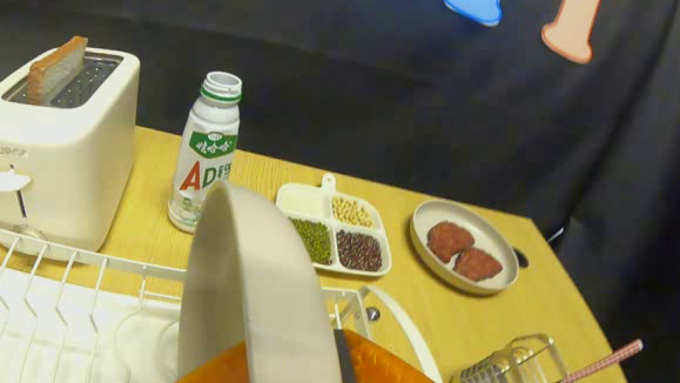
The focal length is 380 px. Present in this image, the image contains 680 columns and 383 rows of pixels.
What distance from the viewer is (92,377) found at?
0.229m

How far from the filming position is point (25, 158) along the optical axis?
0.712 feet

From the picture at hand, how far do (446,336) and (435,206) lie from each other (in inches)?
10.35

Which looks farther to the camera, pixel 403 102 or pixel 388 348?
pixel 403 102

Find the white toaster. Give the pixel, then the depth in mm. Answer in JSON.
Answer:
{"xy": [54, 148], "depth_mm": 224}

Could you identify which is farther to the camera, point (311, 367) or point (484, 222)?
point (484, 222)

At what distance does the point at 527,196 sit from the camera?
3.096ft

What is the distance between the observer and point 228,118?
1.103 feet

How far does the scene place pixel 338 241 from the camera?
1.566 feet

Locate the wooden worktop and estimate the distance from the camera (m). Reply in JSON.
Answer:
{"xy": [489, 313], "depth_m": 0.493}

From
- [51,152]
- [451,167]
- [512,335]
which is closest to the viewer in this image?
[51,152]

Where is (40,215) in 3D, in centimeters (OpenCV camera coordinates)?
(-25.2, 2.5, 25.4)

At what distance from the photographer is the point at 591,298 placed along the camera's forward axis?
877 mm

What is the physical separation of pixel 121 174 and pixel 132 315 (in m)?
0.174

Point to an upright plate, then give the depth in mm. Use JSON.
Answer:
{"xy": [266, 336], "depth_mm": 93}

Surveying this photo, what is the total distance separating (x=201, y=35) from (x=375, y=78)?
1.058ft

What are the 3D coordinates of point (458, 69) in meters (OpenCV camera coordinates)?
(0.240, -0.275, 0.708)

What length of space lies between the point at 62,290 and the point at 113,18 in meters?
0.504

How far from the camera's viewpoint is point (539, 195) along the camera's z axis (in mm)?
948

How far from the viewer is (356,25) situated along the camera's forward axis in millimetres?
613

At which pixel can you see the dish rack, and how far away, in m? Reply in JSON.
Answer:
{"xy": [19, 336], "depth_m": 0.218}
